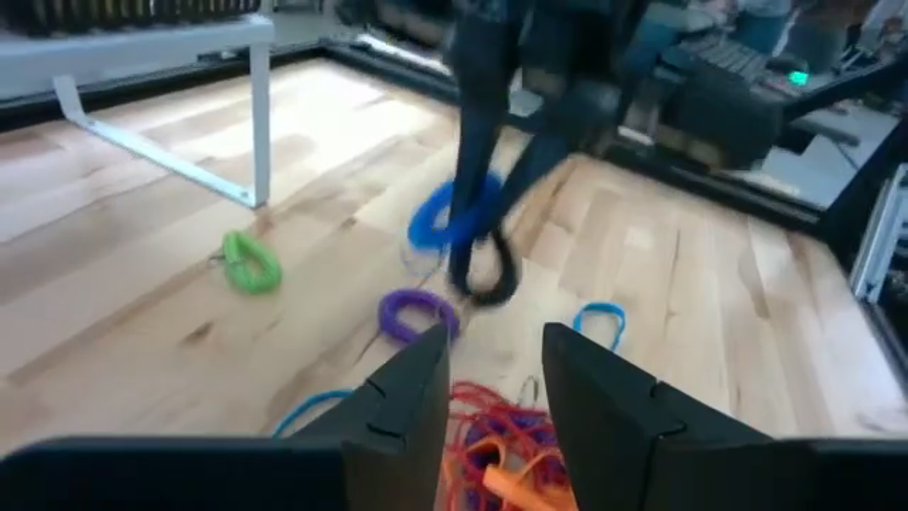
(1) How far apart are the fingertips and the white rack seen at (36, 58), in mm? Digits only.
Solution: 226
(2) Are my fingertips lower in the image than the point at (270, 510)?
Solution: no
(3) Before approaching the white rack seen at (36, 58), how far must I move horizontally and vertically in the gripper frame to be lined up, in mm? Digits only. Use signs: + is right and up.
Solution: [-185, 69]
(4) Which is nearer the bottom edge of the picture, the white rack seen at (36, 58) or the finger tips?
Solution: the finger tips
